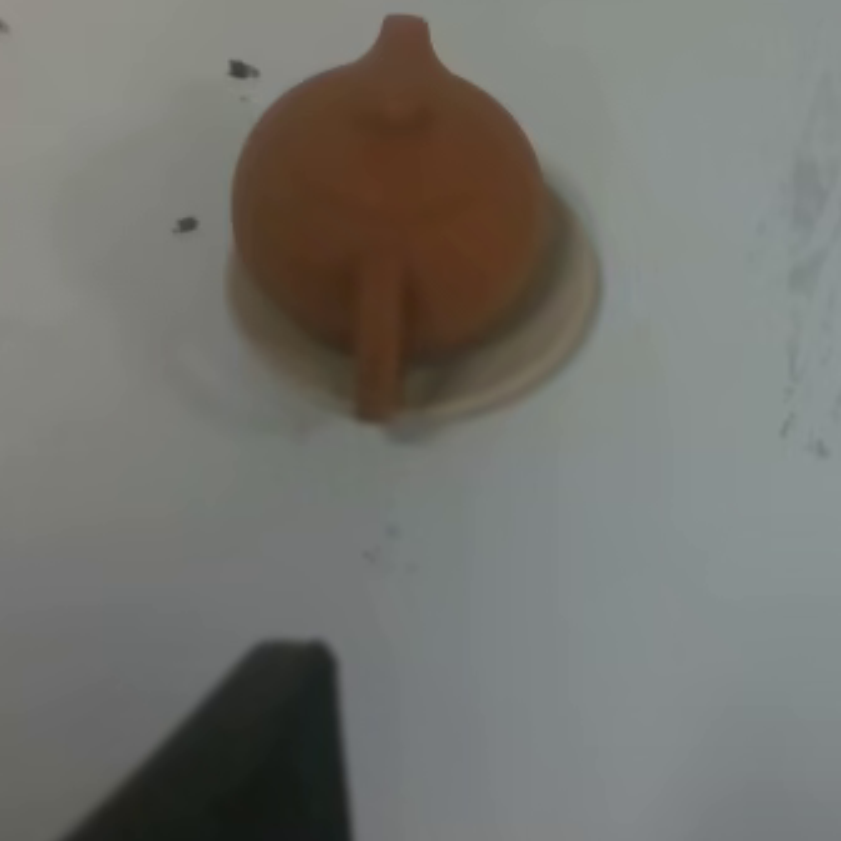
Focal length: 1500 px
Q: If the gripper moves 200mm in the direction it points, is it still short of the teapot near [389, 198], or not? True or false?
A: true
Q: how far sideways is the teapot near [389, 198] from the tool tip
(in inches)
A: 2.1in to the left
